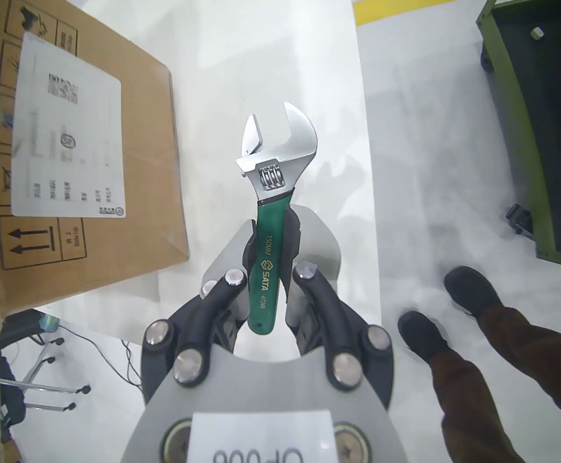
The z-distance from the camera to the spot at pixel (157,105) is 22.5 centimeters.
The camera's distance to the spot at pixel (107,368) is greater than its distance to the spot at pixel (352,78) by 122.8 centimeters.
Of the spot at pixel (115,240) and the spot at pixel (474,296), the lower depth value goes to the spot at pixel (115,240).
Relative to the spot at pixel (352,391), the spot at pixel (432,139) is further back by 60.0 centimeters.
